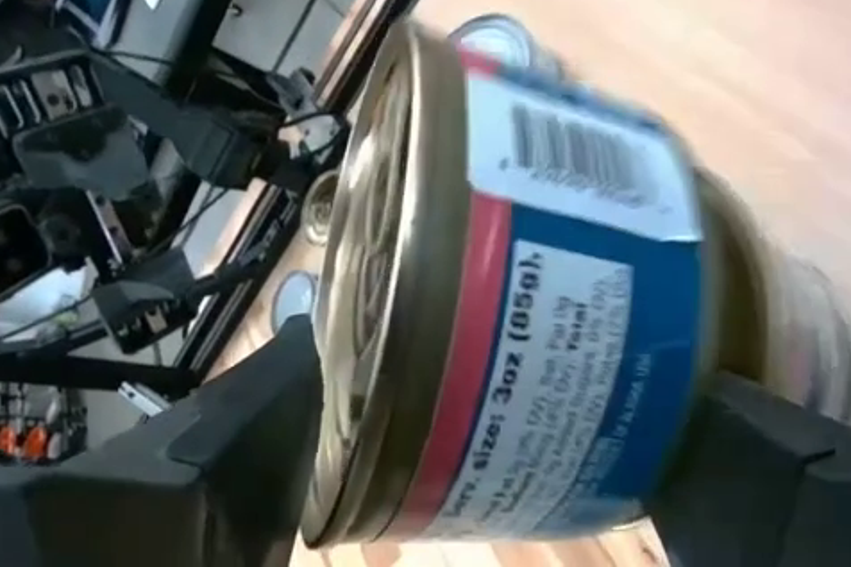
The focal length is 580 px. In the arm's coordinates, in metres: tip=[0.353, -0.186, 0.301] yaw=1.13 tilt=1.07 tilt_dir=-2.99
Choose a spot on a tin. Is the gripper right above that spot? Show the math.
Tin: at (517, 308)
Going straight down, the gripper lands at: (843, 466)
Error right in the image ≈ 0.028 m, ignoring height (the point only appears left of the landing spot because of the viewpoint)
Error up in the image ≈ -0.006 m, ignoring height (the point only appears above the landing spot because of the viewpoint)
Image right, in the arm's axes = (cos(yaw), sin(yaw)) = (cos(1.13), sin(1.13)) = (0.427, 0.904)
Image up, in the arm's axes = (-sin(yaw), cos(yaw)) = (-0.904, 0.427)
Move = error right * image right + error up * image up = 0.028 * (0.427, 0.904) + (-0.006) * (-0.904, 0.427) = (0.017, 0.023) m
Target = tip + move = (0.353, -0.186) + (0.017, 0.023) = (0.370, -0.163) m
Length of the move = sqrt(0.017^2 + 0.023^2) = 0.029 m
Lined up (within 0.02 m)? 0.029 >= 0.02, so no
